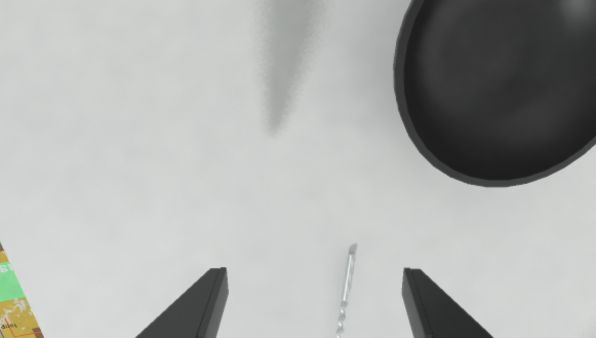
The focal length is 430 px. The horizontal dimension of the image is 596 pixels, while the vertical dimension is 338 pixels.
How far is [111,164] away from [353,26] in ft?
0.35

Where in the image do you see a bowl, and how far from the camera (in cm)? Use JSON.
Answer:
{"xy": [524, 45], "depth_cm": 16.8}

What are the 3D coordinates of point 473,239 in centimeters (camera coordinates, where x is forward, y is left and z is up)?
(21.0, -8.7, -3.5)

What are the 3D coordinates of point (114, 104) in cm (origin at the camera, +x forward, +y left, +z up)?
(16.2, 6.8, 2.4)

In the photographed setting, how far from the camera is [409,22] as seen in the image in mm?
134

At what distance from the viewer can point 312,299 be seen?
0.21 m

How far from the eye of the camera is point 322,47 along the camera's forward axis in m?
0.16

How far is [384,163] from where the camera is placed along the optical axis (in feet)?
0.61

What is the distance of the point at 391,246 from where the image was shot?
0.20 metres

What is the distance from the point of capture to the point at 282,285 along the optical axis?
0.676 feet

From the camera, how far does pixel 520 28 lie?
165 millimetres

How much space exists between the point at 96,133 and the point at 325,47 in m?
0.09

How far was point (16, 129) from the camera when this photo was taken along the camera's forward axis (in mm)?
162
